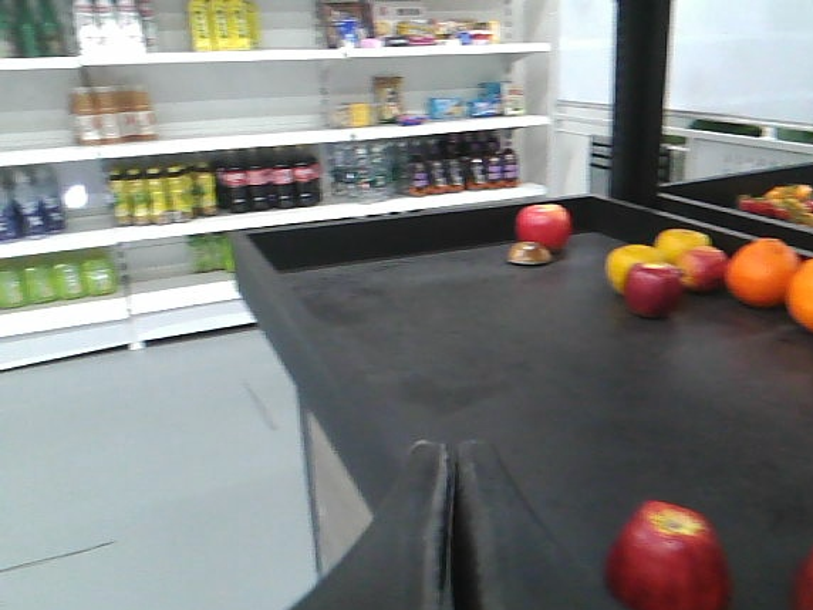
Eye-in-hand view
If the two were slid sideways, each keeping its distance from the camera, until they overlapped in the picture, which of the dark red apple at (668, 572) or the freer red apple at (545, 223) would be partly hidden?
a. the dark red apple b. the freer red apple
b
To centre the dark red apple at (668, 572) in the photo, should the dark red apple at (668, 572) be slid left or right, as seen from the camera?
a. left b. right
a
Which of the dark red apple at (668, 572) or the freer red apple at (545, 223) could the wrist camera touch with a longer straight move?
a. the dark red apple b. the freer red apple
b
